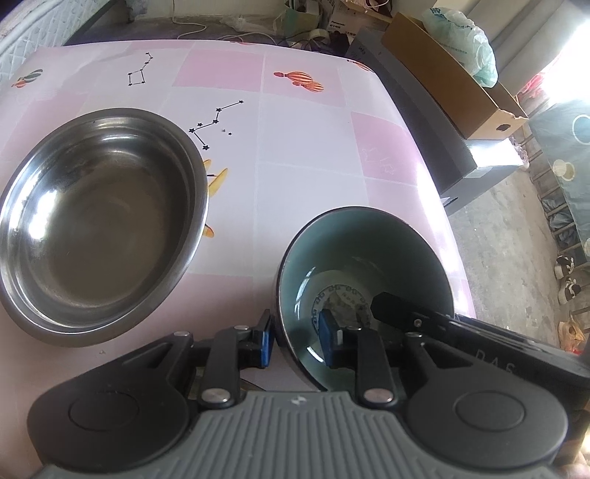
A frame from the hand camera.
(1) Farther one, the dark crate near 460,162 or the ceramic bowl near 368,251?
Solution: The dark crate lies farther out.
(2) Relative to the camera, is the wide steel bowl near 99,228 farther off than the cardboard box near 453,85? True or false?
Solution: false
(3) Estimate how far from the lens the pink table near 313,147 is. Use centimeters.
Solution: 24.8 cm or so.
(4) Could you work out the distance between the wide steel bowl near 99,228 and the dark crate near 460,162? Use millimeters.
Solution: Approximately 646 mm.
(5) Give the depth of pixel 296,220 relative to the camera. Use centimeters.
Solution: 21.4 cm, roughly.
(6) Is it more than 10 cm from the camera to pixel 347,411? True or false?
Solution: false
